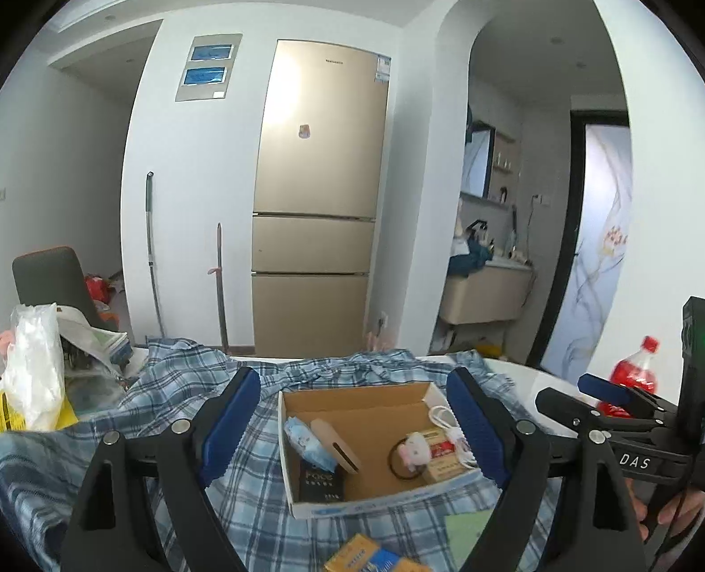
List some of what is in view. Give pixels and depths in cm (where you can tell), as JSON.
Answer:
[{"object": "tissue pack", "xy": [309, 443], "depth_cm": 24.9}, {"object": "small packet", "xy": [321, 481], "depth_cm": 23.6}, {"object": "refrigerator", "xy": [318, 209], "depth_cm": 110.2}, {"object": "cardboard box", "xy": [354, 497]}]

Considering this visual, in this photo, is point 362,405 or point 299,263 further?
point 299,263

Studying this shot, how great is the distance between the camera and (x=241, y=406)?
8.9cm

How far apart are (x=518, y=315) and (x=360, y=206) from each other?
57.59 inches

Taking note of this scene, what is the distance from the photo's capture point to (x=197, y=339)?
62.72 inches

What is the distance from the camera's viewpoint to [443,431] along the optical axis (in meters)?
0.324

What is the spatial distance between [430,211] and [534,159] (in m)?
1.360

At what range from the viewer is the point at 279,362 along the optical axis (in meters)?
0.491

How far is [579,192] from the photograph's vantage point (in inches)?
54.90

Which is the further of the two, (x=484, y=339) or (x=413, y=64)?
(x=484, y=339)

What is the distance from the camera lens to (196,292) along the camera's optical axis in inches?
59.49

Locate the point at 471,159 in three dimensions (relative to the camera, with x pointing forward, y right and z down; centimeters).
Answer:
(187.7, 94.0, -102.0)

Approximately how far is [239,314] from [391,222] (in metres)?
1.100

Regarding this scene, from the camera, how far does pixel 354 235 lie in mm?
1181

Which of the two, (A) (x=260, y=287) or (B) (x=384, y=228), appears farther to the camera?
(B) (x=384, y=228)

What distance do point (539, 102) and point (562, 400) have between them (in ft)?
8.623

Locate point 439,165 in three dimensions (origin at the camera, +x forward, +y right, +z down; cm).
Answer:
(126.7, 44.4, -62.1)

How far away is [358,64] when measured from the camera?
0.923 m
